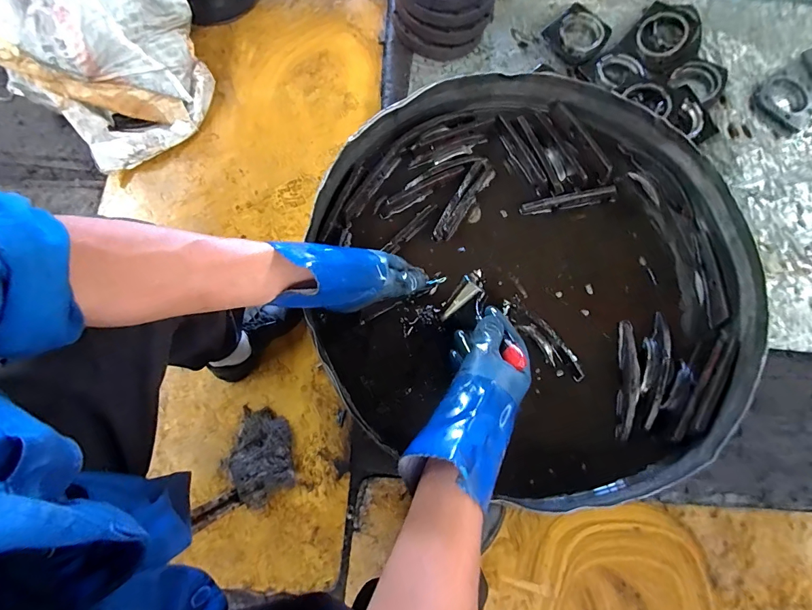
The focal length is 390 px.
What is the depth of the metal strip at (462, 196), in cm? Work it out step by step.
Endpoints: (488, 162), (436, 241)
Physical size ≈ 13.9 cm
Size in the image = sqrt((488 - 436)^2 + (241 - 162)^2) = 95 px
Distance from the camera = focal length * physical size / size in the image = 390 * 13.9 / 95 = 57.1 cm
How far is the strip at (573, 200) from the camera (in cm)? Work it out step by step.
Endpoints: (519, 211), (616, 192)
Physical size ≈ 14.4 cm
Size in the image = sqrt((616 - 519)^2 + (211 - 192)^2) = 99 px
Distance from the camera = focal length * physical size / size in the image = 390 * 14.4 / 99 = 56.7 cm
